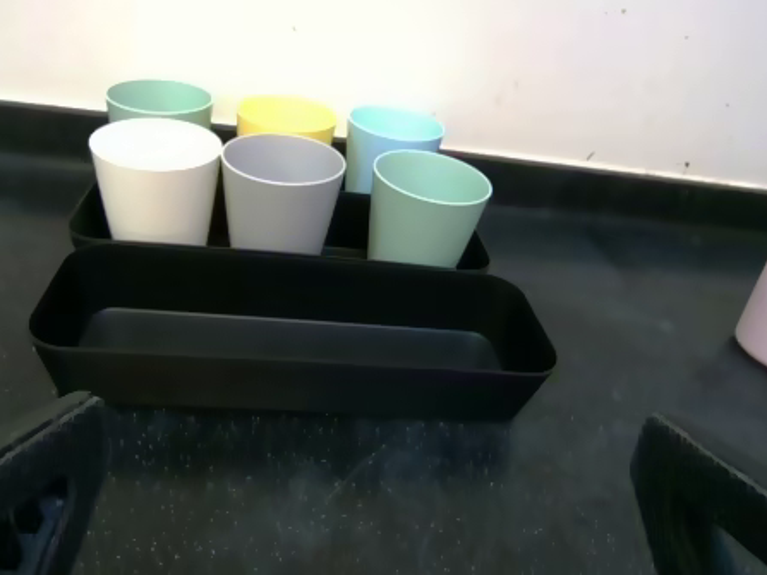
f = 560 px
<question>If this photo were flipped horizontally, which side would the tray at (194, 326) be on, left or right?</question>
<answer>right</answer>
<question>Numbering them 1 and 2 from the left in this photo, which gets number 1, the white cup at (157, 153) or the green cup at (431, 203)?</question>
<answer>the white cup</answer>
<question>If the yellow cup at (271, 114) should be pushed away from the green cup at (431, 203), do the fingers go on its right or left side in the camera image?</question>
<answer>right</answer>
<question>Sorting the image centre and the white cup at (157, 153) by x ascending, which comes first, the object or the centre?</question>
<answer>the object</answer>
